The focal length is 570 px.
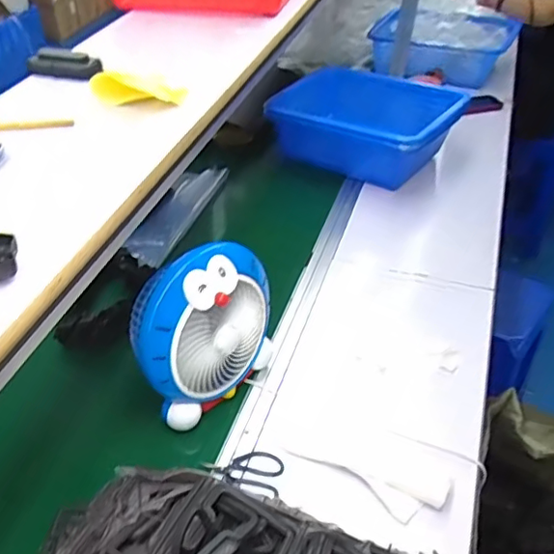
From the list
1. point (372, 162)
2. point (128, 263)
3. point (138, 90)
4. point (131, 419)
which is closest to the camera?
point (138, 90)

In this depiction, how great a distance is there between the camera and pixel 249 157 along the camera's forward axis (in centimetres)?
148.1

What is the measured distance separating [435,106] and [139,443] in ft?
3.147

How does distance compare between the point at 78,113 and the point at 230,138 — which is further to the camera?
the point at 230,138

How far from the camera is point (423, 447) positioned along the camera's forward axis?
80.8cm

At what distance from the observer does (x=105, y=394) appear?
35.54 inches

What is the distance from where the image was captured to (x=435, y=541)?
686mm

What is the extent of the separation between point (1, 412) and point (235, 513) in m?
0.452

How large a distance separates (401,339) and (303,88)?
0.694 m

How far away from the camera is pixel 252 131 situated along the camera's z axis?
1502 millimetres

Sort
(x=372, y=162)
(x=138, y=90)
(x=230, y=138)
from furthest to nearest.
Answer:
(x=230, y=138) → (x=372, y=162) → (x=138, y=90)

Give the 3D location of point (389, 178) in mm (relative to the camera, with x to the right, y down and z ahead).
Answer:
(236, -204, 1331)

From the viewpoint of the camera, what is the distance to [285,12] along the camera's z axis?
1119 mm

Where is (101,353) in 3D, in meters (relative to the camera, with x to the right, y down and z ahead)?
(-0.289, 0.126, 0.913)

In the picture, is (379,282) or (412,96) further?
(412,96)

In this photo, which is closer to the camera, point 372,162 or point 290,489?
point 290,489

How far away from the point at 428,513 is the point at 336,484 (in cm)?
11.8

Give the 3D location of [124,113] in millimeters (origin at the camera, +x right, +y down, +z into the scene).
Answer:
(-196, -204, 750)

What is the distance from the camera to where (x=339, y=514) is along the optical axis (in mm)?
708

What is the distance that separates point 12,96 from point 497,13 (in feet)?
5.002

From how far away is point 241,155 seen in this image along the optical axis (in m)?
1.489

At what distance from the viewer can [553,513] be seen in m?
1.178

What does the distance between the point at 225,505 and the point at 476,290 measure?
0.646m
